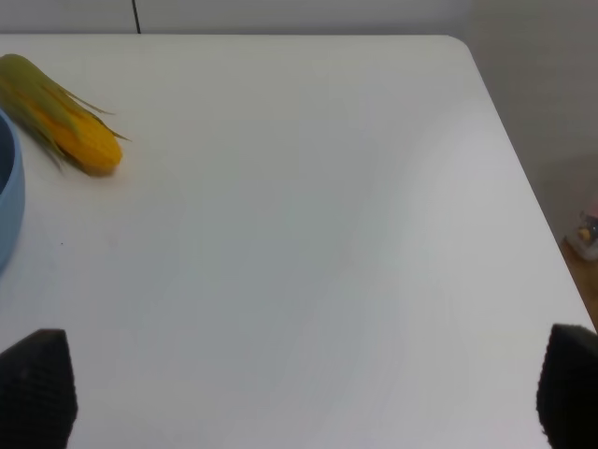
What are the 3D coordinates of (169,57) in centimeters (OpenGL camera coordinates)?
(-14.9, 19.0, -65.0)

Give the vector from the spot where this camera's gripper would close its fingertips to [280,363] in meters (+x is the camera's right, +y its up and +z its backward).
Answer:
(-0.017, -0.071, -0.297)

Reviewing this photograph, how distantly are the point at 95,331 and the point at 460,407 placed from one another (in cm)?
27.0

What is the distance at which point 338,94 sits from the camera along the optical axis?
62.7 centimetres

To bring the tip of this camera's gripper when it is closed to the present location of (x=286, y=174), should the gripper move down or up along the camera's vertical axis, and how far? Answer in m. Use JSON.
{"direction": "up", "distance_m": 0.078}

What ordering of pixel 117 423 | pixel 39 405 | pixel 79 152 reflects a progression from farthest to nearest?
pixel 79 152
pixel 117 423
pixel 39 405

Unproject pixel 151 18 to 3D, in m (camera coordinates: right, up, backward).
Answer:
(-0.170, 0.235, -0.653)

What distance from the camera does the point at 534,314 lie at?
1.500 feet

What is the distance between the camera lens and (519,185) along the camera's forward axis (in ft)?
1.808

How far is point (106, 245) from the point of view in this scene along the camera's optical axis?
18.77 inches

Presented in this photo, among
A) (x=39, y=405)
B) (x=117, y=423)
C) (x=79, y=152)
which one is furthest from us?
(x=79, y=152)

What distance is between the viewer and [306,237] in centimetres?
49.4

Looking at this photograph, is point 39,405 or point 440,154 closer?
point 39,405

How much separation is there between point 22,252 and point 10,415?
16.27 inches

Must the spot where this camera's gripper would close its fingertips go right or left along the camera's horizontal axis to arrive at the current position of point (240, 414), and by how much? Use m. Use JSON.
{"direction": "left", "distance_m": 0.044}

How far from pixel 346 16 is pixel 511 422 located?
1.593ft

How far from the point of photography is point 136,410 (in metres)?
0.390

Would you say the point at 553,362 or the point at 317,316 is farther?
the point at 317,316

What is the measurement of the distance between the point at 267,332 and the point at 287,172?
17.3 cm

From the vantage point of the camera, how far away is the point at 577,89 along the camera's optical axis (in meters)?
0.839

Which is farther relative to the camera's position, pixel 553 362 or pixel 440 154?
pixel 440 154

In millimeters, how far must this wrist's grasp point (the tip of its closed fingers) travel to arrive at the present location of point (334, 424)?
291

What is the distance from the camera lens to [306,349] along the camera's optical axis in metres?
0.426

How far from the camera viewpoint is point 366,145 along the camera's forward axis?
0.576m

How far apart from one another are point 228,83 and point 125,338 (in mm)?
317

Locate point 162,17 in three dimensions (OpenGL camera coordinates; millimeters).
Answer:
(-158, 237, -655)

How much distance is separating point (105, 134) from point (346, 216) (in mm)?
228
